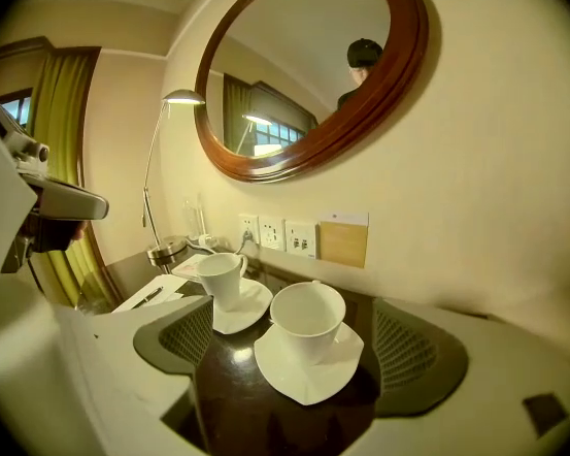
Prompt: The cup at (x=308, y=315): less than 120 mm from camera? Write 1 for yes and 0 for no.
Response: 0

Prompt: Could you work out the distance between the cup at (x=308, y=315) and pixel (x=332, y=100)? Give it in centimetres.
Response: approx. 36.3 cm

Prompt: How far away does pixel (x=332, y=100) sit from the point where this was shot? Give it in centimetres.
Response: approx. 23.0 cm

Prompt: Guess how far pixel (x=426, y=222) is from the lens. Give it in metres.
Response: approx. 0.205 m

